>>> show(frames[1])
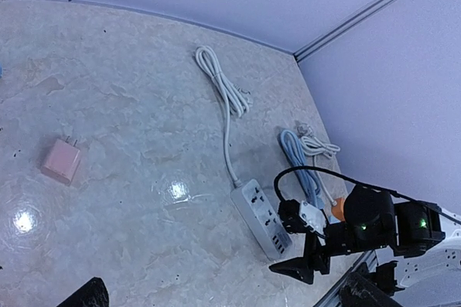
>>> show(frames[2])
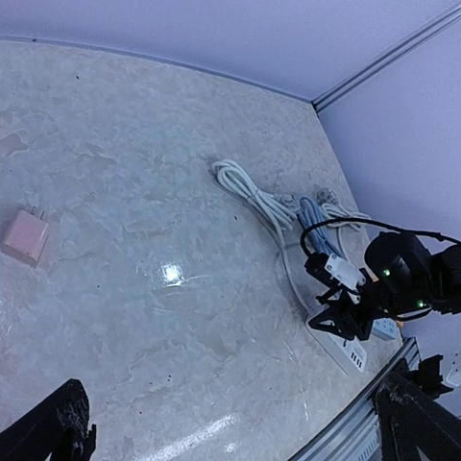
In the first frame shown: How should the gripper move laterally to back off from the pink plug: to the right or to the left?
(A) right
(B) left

A

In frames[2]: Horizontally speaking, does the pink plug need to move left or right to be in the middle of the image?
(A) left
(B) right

B

